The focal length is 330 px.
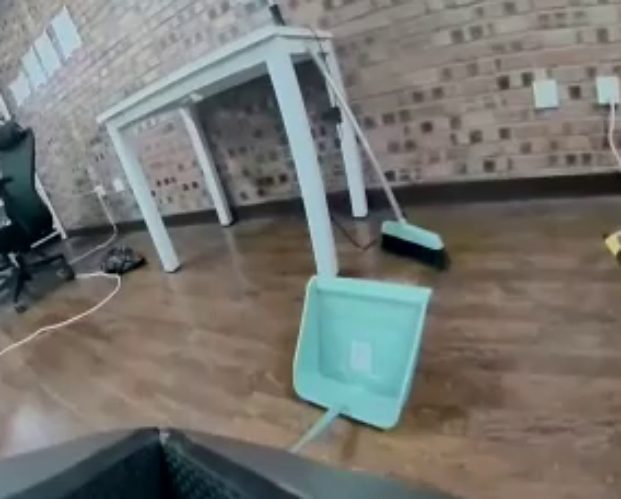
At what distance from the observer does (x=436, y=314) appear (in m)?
0.89

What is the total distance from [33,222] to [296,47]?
169.2 cm

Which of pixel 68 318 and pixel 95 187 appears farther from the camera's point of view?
pixel 95 187

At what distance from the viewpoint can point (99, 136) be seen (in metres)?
1.83

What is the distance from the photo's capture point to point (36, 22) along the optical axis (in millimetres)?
1472

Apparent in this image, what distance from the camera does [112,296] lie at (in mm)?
1259

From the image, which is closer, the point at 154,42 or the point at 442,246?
the point at 442,246

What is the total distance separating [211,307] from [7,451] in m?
0.77

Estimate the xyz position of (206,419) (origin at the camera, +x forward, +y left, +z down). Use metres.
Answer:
(0.658, 0.200, 0.375)

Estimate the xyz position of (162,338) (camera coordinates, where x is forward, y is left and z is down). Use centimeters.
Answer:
(93.9, 43.9, 28.3)

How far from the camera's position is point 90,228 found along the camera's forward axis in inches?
91.62

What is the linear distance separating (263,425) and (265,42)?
89.8 cm

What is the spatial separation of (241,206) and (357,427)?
1368 millimetres

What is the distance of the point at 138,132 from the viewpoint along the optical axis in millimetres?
1729

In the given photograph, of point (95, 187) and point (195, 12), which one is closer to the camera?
point (195, 12)

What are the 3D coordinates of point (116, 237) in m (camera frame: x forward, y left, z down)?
(2.079, 1.350, -0.096)

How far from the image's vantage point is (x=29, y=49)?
62.42 inches

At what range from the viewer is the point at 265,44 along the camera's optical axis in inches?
31.33

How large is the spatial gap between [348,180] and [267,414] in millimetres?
1035

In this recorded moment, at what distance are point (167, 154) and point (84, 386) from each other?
1413 millimetres

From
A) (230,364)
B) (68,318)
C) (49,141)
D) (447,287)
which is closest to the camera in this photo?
(230,364)

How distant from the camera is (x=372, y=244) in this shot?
50.28 inches

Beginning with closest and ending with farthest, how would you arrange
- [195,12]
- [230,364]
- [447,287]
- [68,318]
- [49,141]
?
[230,364] → [447,287] → [68,318] → [195,12] → [49,141]
